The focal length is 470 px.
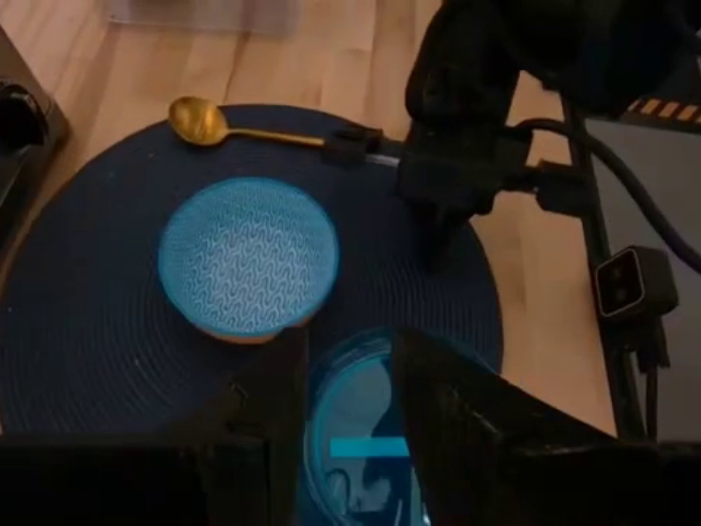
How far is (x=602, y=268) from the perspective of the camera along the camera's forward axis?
1.288 feet

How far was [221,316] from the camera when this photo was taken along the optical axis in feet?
0.950

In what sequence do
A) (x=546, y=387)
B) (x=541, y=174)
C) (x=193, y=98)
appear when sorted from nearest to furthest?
(x=541, y=174), (x=546, y=387), (x=193, y=98)

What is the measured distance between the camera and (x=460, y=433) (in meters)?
0.073

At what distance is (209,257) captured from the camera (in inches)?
12.12

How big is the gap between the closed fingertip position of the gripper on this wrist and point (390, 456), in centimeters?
20.8

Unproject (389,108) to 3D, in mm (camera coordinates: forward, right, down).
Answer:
(470, 37, -151)

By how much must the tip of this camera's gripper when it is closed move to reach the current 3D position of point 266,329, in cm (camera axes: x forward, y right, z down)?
(18.0, -5.3, 2.1)

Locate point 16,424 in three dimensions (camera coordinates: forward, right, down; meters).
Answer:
(0.296, -0.224, 0.108)

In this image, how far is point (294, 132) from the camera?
1.438ft

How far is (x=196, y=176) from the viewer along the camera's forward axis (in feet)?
1.324

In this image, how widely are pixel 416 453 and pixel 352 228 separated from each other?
0.314 meters

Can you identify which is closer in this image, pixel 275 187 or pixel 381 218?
pixel 275 187

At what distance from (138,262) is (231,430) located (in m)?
0.339

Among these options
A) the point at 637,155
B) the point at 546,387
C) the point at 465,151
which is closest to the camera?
the point at 465,151

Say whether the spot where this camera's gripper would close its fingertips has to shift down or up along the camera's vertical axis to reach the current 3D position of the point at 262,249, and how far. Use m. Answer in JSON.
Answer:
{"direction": "up", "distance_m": 0.030}

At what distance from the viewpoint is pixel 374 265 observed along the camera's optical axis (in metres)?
0.386

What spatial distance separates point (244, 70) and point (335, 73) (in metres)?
0.092

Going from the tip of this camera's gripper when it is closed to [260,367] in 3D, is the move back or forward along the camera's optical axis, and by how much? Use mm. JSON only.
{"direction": "back", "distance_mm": 30}

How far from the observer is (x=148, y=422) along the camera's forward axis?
31.0 cm

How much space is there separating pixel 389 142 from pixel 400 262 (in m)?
0.095

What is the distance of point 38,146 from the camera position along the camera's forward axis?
0.368 m

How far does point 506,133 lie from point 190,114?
259mm

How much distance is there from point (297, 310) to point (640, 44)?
0.227 metres

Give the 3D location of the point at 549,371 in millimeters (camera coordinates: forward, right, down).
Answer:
(368, 149, 82)

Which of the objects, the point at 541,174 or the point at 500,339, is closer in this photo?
the point at 541,174

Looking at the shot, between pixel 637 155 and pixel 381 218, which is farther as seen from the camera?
pixel 637 155
